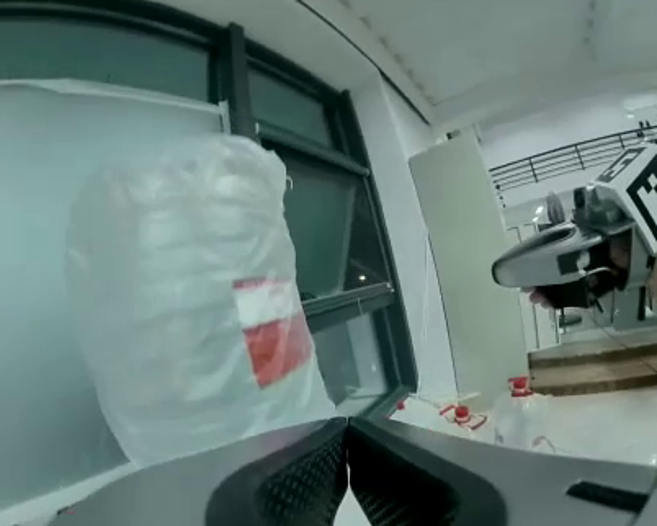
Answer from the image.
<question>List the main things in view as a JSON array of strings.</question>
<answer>["white plastic package with a red patch", "dark-framed window", "gripper jaws", "clear bottles with red caps", "handheld device with a black-and-white marker", "pale panel", "black railing", "steps"]</answer>
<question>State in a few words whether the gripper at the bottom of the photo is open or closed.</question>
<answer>Closed or nearly closed</answer>
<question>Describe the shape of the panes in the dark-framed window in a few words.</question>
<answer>Flat and rectangular</answer>
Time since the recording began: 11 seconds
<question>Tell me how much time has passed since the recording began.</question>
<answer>11 seconds have passed since the recording began.</answer>
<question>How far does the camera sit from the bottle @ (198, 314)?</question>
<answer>7.6 inches</answer>
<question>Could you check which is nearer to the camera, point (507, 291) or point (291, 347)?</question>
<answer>Point (291, 347)</answer>
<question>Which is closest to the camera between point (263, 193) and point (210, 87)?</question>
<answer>Point (263, 193)</answer>
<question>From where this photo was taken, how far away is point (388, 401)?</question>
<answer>52.6 inches</answer>
